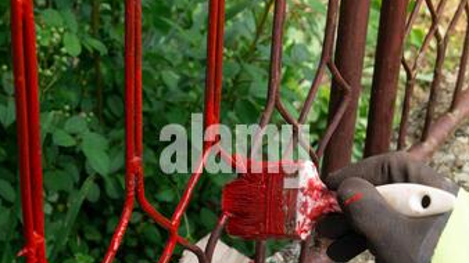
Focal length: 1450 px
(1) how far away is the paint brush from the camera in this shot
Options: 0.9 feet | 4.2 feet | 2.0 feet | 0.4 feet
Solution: 4.2 feet
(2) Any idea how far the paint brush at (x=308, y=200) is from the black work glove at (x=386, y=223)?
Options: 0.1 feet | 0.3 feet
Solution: 0.3 feet
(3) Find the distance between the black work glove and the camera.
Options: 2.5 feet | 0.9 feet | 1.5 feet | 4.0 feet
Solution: 4.0 feet
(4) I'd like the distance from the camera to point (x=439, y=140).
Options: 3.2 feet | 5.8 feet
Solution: 5.8 feet
